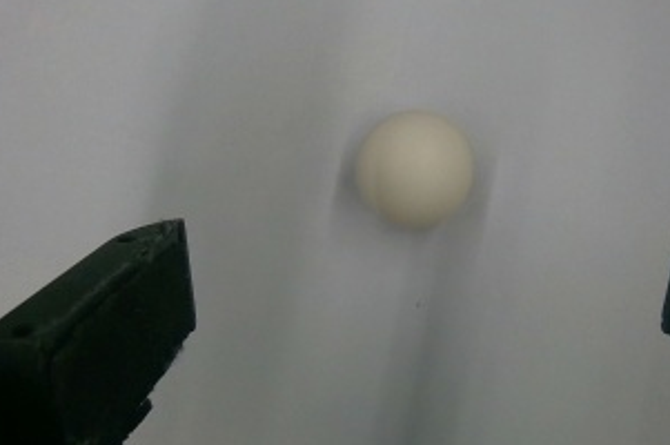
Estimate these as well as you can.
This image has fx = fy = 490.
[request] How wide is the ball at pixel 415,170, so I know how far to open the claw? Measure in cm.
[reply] about 4.1cm
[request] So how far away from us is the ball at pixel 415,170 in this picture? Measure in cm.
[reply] about 15.3cm
